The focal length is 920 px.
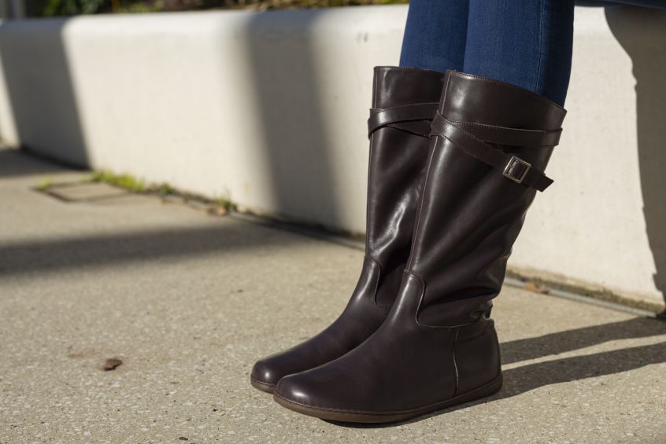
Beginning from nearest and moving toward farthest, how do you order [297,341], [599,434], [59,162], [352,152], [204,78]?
[599,434] → [297,341] → [352,152] → [204,78] → [59,162]

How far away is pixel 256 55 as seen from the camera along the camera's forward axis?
305cm

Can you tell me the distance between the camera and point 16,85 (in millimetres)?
5093

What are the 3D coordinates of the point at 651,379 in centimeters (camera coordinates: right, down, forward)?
(54, 27, 157)

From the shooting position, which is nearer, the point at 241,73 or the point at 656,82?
the point at 656,82

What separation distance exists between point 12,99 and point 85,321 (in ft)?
11.7

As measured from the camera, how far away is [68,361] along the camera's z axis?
1738mm

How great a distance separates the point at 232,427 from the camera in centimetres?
141

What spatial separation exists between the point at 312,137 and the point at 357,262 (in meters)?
0.54

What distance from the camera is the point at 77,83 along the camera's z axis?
428 cm

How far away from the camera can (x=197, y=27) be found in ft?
10.9

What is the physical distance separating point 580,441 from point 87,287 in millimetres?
1375

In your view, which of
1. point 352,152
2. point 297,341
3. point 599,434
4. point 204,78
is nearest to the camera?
point 599,434

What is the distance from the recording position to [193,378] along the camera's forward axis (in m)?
1.63

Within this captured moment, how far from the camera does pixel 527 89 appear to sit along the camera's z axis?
1.35 meters

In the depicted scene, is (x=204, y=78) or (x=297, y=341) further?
(x=204, y=78)

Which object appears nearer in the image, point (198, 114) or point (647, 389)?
point (647, 389)

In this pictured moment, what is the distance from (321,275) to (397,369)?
990 millimetres

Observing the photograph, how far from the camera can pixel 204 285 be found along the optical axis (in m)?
2.29

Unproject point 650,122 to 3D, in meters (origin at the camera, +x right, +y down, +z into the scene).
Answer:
(0.65, -0.21, 1.89)

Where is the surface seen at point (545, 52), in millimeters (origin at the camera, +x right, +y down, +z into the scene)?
(314, -251, 1357)

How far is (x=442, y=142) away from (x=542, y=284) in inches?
37.5

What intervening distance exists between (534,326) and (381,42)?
979mm
